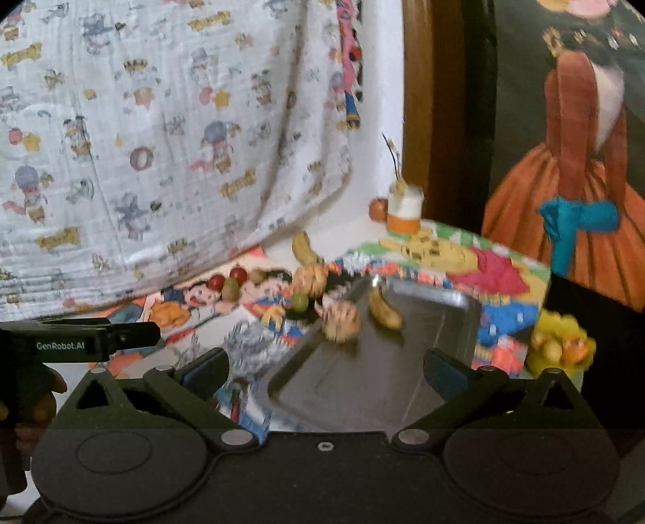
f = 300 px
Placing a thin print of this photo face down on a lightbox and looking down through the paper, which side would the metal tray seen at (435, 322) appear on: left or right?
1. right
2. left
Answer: 2
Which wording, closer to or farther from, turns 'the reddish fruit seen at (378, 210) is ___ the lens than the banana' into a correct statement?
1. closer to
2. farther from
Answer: 2
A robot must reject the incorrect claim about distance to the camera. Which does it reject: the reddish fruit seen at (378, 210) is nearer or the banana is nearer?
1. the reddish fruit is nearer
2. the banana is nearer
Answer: 1
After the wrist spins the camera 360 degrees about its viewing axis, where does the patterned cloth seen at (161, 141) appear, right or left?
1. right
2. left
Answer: 2
